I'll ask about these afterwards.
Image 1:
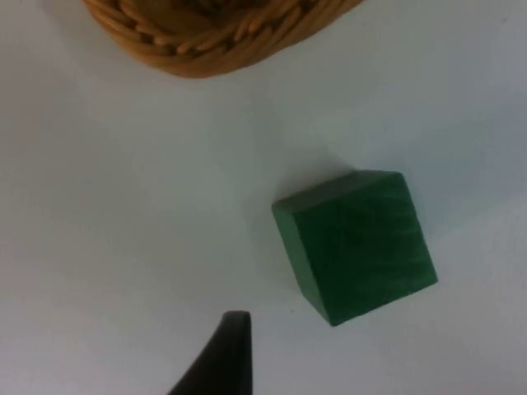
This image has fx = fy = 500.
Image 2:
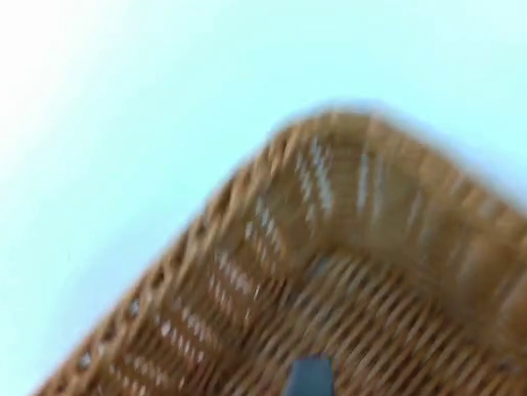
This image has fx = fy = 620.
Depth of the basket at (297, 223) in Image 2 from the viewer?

0.270 metres

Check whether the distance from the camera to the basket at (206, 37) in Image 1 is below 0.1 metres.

no

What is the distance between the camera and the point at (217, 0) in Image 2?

0.361 metres

